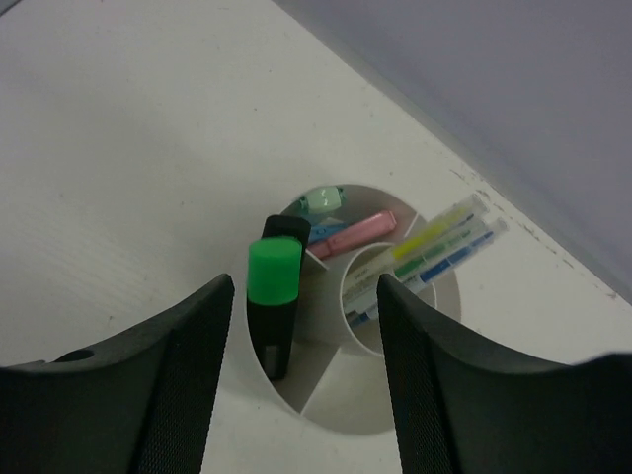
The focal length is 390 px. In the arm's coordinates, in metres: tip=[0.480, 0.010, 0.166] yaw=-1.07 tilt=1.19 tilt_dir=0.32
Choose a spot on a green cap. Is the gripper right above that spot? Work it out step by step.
Green cap: at (271, 296)
Where the gripper would land: (260, 318)
Gap right in the image ≈ 0.002 m
Gap up in the image ≈ 0.010 m
Image right, in the arm's axes = (cos(yaw), sin(yaw)) = (cos(-1.07), sin(-1.07)) = (0.480, -0.877)
Image up, in the arm's axes = (-sin(yaw), cos(yaw)) = (0.877, 0.480)
Move = gap right · image right + gap up · image up = 0.002 · (0.480, -0.877) + 0.010 · (0.877, 0.480) = (0.010, 0.003) m
Goal = tip + move = (0.480, 0.010) + (0.010, 0.003) = (0.490, 0.013) m
Distance to move = √(0.010² + 0.003²) = 0.010 m
Lined up (within 0.02 m)? 0.010 < 0.02, so yes
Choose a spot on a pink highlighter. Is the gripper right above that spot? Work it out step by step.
Pink highlighter: at (354, 233)
Where the gripper would land: (260, 318)
Gap right in the image ≈ 0.066 m
Gap up in the image ≈ 0.061 m
Image right, in the arm's axes = (cos(yaw), sin(yaw)) = (cos(-1.07), sin(-1.07)) = (0.480, -0.877)
Image up, in the arm's axes = (-sin(yaw), cos(yaw)) = (0.877, 0.480)
Move = gap right · image right + gap up · image up = 0.066 · (0.480, -0.877) + 0.061 · (0.877, 0.480) = (0.085, -0.029) m
Goal = tip + move = (0.480, 0.010) + (0.085, -0.029) = (0.565, -0.019) m
Distance to move = √(0.085² + (-0.029)²) = 0.090 m
Lined up (within 0.02 m)? 0.090 ≥ 0.02, so no
